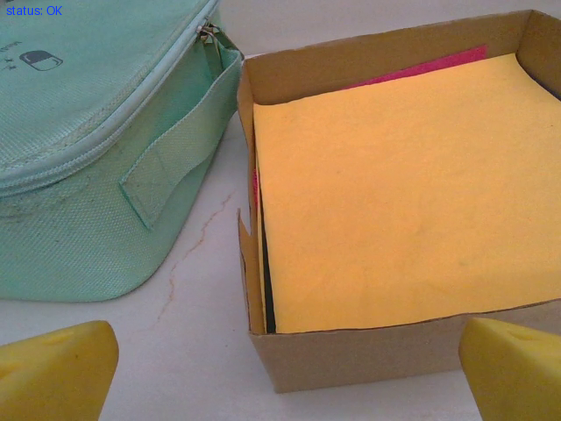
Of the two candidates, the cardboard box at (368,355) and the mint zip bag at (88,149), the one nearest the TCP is the cardboard box.
